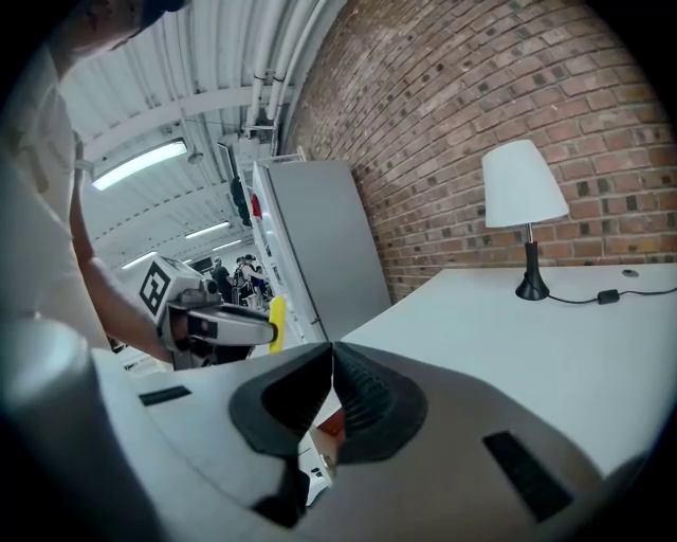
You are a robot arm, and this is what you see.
Operator: Give me the range from the camera to the spot at pixel <408, 127>.
Robot: About 58.0 centimeters
Operator: Can you tell how far the spot at pixel <291, 179> is from the camera?
Robot: About 76.8 centimeters
Operator: Now find how far the spot at pixel <350, 356> is from the spot at pixel <273, 349>.
Robot: About 12.3 centimeters
Operator: How far off is the spot at pixel <405, 303> from whoever took this picture?
Robot: About 54.4 centimeters
Operator: Is the spot at pixel <350, 356> nearer to the camera than the spot at pixel <194, 248>, or the other way round?
Robot: The spot at pixel <350, 356>
Operator: Say how far the spot at pixel <244, 133> is from the spot at pixel <194, 248>.
Robot: About 345.2 centimeters
Operator: Tell me the distance from the viewpoint to the spot at pixel <273, 349>.
Robot: About 16.9 centimeters
Operator: i need the depth for the spot at pixel <244, 133>
Robot: About 150.7 centimeters
